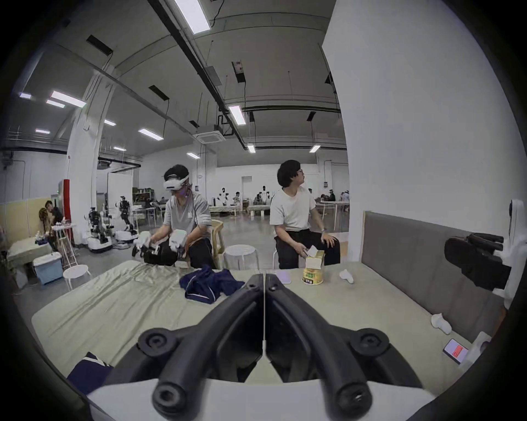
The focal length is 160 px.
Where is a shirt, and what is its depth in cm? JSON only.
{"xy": [289, 212], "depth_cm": 144.6}
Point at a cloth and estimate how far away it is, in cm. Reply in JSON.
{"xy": [204, 285], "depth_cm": 68.7}
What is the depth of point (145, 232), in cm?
95.8
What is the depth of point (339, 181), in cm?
930.0
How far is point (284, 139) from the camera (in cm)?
956.3
